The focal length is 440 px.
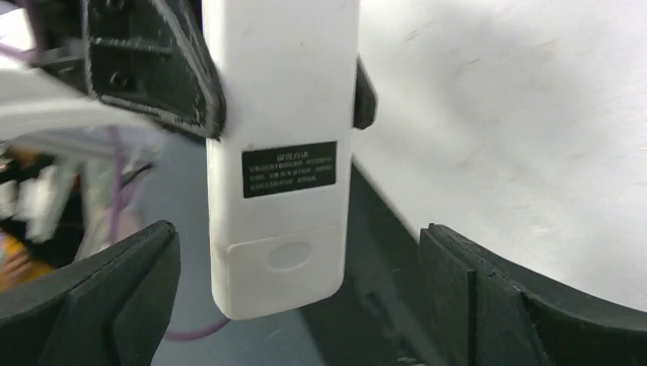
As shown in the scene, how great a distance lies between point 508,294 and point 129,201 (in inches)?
31.60

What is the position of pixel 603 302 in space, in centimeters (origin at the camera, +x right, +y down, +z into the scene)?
(5.1, 2.2, 8.2)

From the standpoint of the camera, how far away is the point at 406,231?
327 millimetres

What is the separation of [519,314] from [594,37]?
233 millimetres

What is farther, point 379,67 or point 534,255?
point 379,67

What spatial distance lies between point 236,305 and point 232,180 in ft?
0.16

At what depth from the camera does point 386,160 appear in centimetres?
35.4

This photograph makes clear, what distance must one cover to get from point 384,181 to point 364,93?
195 mm

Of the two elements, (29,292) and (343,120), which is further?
(343,120)

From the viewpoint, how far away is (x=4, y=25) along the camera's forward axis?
319 millimetres

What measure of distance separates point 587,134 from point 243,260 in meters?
0.20

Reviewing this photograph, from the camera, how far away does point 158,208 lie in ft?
2.31

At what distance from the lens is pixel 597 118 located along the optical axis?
0.24 meters

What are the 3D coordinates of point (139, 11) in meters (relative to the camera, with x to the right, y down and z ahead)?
(-0.071, -0.066, 0.165)

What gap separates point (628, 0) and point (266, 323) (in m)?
0.38

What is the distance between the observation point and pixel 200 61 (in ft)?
0.44

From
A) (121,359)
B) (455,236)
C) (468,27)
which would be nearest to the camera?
(121,359)

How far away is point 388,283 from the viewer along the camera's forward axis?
12.95 inches

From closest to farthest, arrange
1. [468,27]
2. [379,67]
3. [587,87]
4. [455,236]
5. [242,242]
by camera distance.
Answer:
1. [455,236]
2. [242,242]
3. [587,87]
4. [468,27]
5. [379,67]

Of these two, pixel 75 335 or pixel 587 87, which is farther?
pixel 587 87

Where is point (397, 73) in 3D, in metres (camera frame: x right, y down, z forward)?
(0.060, -0.090, 0.364)

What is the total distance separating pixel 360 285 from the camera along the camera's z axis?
348 millimetres

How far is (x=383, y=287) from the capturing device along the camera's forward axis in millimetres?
331
